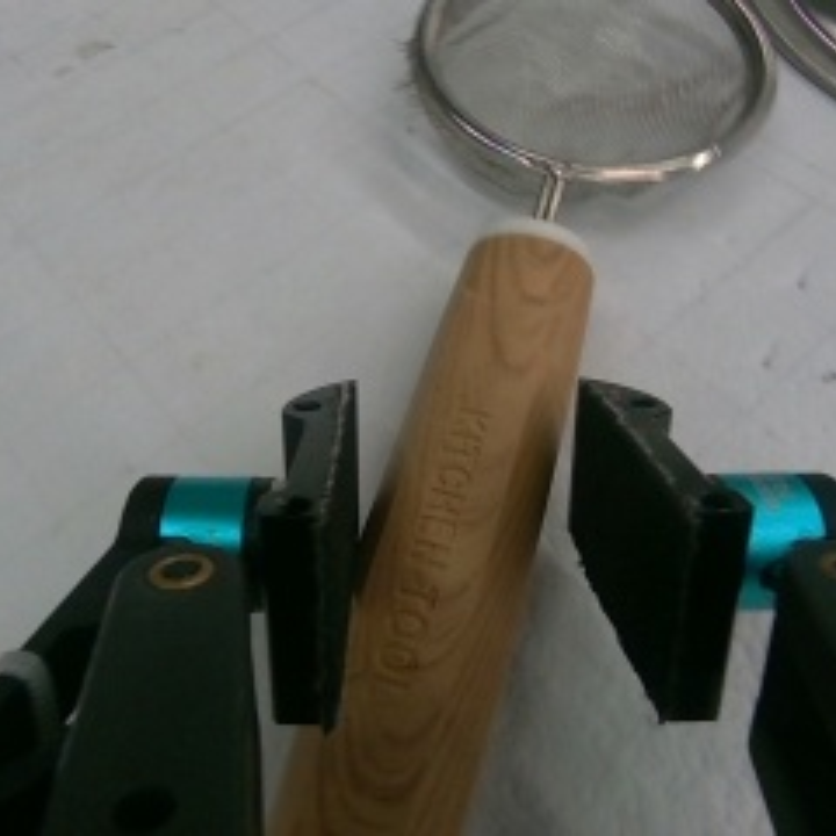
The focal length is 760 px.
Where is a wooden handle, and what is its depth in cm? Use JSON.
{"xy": [381, 778], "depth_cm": 7.5}
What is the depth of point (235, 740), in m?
0.047
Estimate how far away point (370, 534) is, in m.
0.088
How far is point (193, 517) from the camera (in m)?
0.075
